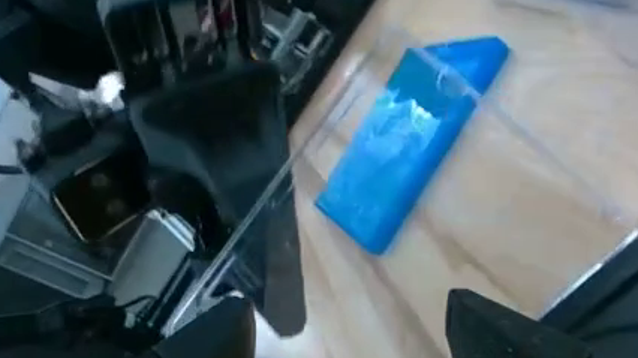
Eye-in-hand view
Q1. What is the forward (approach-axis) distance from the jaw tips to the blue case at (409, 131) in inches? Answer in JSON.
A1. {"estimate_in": 10.9}

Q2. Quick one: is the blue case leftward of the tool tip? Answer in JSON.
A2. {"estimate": false}

